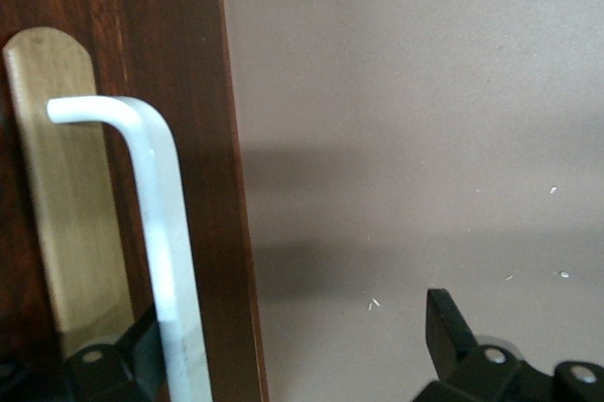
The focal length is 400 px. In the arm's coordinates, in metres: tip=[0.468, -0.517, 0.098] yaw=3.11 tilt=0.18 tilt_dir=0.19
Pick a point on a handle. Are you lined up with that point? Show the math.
Handle: pixel (134, 118)
Going straight down, the gripper lands at: (346, 231)
Offset right in the picture ≈ -0.039 m
Offset up in the picture ≈ 0.080 m
Picture right, in the arm's axes = (cos(yaw), sin(yaw)) = (cos(3.11), sin(3.11)) = (-1.000, 0.032)
Picture up, in the arm's axes = (-sin(yaw), cos(yaw)) = (-0.032, -1.000)
Move = offset right × picture right + offset up × picture up = -0.039 × (-1.000, 0.032) + 0.080 × (-0.032, -1.000) = (0.036, -0.081) m
New position = tip + move = (0.468, -0.517) + (0.036, -0.081) = (0.504, -0.598) m
Length of the move = √(0.036² + (-0.081)²) = 0.089 m
Lined up (within 0.02 m)? 0.089 ≥ 0.02, so no
